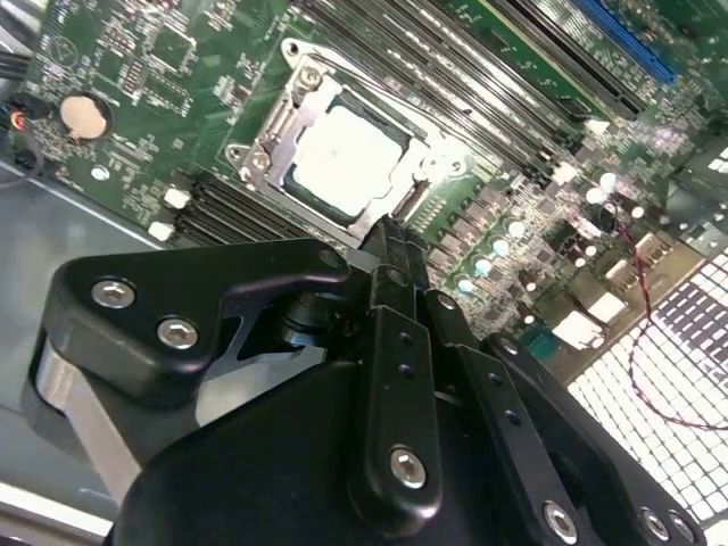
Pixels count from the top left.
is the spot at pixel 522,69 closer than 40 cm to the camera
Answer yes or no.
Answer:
Yes
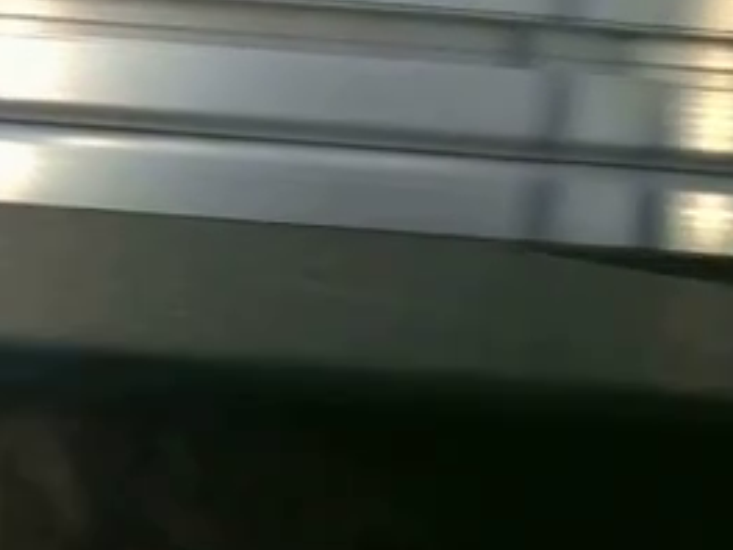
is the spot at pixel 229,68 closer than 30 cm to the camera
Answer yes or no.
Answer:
Yes
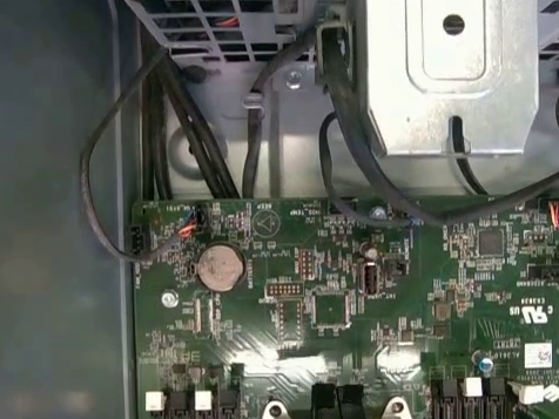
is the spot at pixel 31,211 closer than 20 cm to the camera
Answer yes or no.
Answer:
Yes
